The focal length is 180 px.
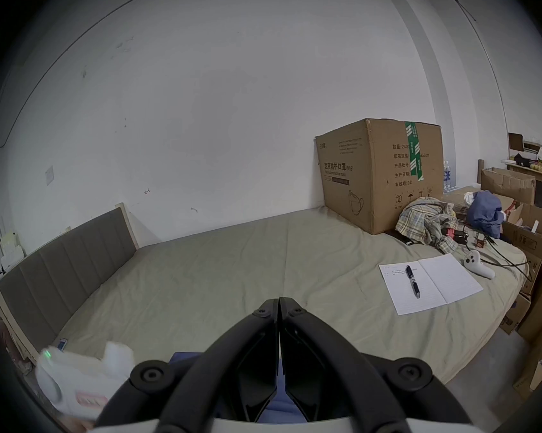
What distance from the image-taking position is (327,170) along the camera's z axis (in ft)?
3.526

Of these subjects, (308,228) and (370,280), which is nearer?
(370,280)

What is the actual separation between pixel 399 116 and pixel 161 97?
1.830 m

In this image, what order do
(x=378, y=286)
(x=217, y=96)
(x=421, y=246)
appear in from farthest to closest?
(x=217, y=96) > (x=421, y=246) > (x=378, y=286)

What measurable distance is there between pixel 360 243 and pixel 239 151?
2.941ft

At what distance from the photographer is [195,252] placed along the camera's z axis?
899mm

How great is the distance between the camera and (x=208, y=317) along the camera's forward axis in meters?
0.442

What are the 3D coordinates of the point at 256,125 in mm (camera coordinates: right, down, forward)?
(-97, -591, 1085)

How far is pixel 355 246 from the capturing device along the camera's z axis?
64.7 cm

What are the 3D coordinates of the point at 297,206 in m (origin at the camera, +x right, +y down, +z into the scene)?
(0.188, -0.071, 1.264)

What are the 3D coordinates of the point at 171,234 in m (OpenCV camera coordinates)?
(-0.740, 0.129, 1.228)

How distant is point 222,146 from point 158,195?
0.577 metres

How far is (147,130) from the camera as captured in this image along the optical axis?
1.006 m

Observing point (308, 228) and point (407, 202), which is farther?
point (308, 228)

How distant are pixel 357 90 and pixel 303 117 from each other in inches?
19.59

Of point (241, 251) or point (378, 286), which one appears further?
point (241, 251)

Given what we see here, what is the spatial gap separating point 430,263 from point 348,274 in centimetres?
29.0

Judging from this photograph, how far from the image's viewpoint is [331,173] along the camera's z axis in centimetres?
104.3

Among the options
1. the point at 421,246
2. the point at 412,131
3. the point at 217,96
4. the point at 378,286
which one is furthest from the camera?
the point at 217,96

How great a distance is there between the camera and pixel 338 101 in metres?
1.066

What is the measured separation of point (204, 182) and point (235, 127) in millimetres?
414

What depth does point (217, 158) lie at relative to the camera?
1.122 meters

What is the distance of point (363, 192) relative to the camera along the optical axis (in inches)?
28.63
